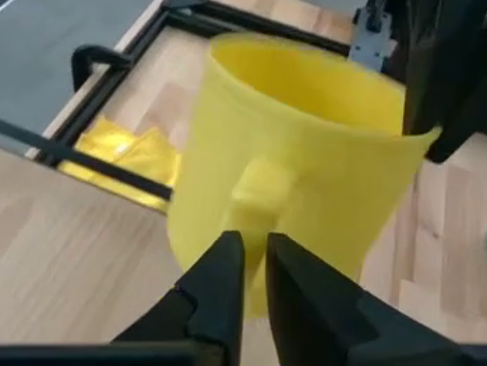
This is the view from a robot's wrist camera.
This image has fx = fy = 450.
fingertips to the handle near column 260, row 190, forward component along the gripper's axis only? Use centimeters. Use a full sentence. To be level with the handle near column 260, row 190, the gripper must still advance 1.3 cm.
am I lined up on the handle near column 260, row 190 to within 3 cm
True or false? True.
